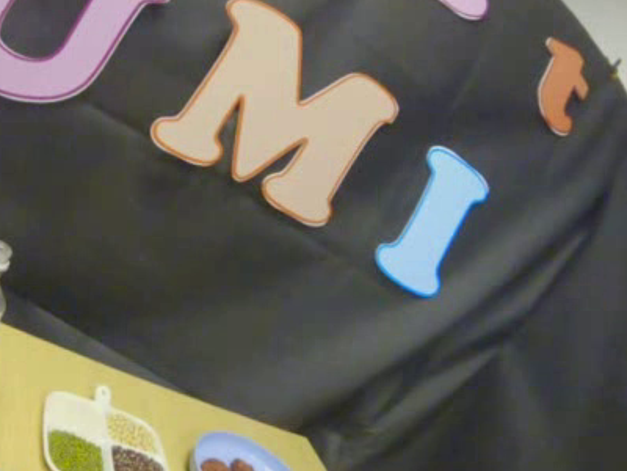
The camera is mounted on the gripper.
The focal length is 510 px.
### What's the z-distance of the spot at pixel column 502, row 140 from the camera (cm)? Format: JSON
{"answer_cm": 108.5}

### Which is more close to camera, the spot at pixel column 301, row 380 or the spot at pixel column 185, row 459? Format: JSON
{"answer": "spot at pixel column 185, row 459"}

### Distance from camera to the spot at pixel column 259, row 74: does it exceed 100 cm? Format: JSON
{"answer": false}

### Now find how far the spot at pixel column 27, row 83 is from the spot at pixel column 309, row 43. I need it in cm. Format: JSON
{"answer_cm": 47.0}

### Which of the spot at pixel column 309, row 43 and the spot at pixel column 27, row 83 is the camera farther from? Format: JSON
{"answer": "spot at pixel column 309, row 43"}

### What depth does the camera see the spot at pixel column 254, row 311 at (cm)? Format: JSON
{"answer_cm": 89.7}

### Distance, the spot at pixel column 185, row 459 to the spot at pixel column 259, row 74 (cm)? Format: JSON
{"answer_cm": 66.9}

